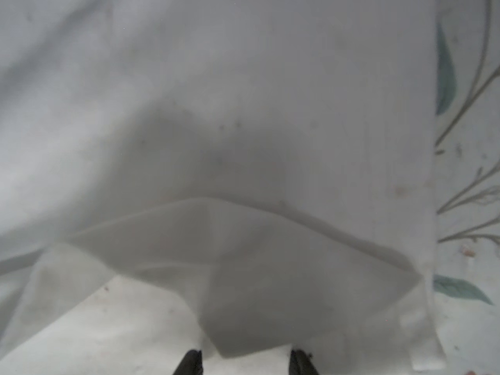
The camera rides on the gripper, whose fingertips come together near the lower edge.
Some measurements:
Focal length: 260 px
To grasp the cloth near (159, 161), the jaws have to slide left.
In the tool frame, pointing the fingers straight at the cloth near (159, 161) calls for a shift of 0.028 m left and 0.063 m up.
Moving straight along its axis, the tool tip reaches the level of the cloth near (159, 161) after 0.024 m.
